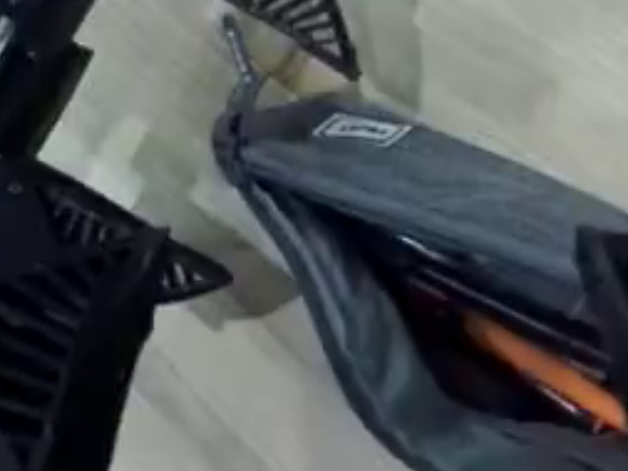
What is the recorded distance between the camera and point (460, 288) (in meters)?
0.346

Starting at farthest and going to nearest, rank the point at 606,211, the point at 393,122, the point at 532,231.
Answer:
the point at 393,122, the point at 606,211, the point at 532,231

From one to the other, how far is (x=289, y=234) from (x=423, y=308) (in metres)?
0.063

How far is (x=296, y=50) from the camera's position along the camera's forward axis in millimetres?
441

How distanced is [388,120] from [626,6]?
0.113m

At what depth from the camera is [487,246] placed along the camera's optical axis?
30.3 centimetres

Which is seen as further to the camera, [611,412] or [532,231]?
[611,412]

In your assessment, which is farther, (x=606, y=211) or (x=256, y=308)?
(x=256, y=308)

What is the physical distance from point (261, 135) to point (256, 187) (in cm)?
2.3

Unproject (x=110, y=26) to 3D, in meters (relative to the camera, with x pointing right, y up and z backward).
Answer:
(-0.110, 0.114, -0.493)

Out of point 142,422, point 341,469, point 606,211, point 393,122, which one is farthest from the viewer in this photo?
point 142,422

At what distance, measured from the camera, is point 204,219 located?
0.452 meters

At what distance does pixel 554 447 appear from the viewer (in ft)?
1.082

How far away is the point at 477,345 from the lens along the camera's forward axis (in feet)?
1.173

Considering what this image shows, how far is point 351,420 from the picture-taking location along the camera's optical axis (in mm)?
405

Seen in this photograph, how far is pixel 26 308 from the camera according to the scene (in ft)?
0.501

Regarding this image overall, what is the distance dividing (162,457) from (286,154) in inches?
7.22

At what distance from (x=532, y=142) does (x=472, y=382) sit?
4.14 inches

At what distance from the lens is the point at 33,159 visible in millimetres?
354

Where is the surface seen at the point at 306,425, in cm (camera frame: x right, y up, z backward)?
(-0.3, -8.4, -41.4)

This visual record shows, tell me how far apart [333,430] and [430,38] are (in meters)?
0.182

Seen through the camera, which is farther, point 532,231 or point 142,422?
point 142,422

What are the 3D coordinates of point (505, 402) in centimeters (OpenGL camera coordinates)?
(7.5, -6.5, -35.7)
